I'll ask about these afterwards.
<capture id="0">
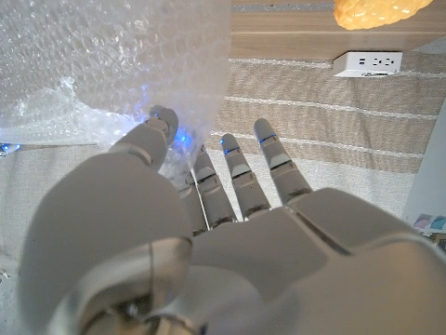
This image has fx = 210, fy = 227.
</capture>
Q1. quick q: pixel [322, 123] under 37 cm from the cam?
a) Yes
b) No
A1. b) No

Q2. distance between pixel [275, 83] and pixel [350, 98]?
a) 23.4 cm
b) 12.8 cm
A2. a) 23.4 cm

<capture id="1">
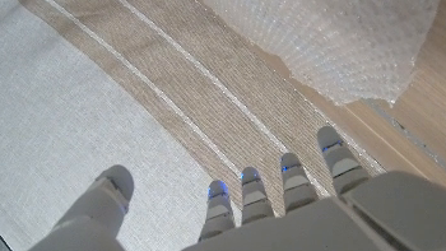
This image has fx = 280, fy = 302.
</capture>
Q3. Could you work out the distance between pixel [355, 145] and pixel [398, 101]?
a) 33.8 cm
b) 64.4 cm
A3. a) 33.8 cm

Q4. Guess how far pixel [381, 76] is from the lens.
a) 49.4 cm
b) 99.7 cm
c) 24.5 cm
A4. c) 24.5 cm

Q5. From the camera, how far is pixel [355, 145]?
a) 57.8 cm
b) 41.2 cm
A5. a) 57.8 cm

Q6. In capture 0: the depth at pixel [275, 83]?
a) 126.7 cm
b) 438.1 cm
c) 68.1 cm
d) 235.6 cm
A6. c) 68.1 cm

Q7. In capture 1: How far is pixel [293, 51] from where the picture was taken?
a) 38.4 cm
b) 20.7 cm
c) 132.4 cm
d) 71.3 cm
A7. a) 38.4 cm

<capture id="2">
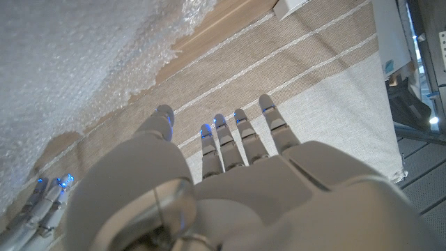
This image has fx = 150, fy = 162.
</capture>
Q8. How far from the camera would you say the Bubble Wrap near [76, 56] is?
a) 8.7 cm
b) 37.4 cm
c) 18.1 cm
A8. c) 18.1 cm

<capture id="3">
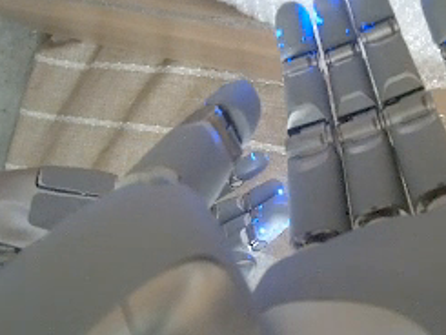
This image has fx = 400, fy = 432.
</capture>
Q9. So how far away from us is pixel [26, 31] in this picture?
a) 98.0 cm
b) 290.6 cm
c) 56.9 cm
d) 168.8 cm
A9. a) 98.0 cm

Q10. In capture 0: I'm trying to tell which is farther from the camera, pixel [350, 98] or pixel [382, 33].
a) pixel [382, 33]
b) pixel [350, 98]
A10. b) pixel [350, 98]

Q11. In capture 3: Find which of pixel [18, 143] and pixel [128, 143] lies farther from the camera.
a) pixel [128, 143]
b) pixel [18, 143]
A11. b) pixel [18, 143]

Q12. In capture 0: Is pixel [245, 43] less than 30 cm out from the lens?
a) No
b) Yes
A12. a) No

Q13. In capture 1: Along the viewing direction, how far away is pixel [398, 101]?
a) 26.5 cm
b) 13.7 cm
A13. a) 26.5 cm

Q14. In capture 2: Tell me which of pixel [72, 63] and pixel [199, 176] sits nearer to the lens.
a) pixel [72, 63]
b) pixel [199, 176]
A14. a) pixel [72, 63]

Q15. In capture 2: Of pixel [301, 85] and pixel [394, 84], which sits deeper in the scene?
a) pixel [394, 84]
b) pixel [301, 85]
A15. a) pixel [394, 84]

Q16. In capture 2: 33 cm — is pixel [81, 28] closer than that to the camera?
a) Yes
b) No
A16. a) Yes

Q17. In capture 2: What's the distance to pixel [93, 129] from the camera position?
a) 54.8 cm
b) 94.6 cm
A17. a) 54.8 cm

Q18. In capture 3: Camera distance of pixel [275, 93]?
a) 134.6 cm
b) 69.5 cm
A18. b) 69.5 cm

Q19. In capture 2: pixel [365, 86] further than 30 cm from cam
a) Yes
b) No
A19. a) Yes

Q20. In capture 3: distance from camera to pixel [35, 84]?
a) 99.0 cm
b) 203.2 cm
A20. a) 99.0 cm

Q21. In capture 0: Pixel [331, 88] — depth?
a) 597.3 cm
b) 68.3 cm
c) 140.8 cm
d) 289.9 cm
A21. b) 68.3 cm

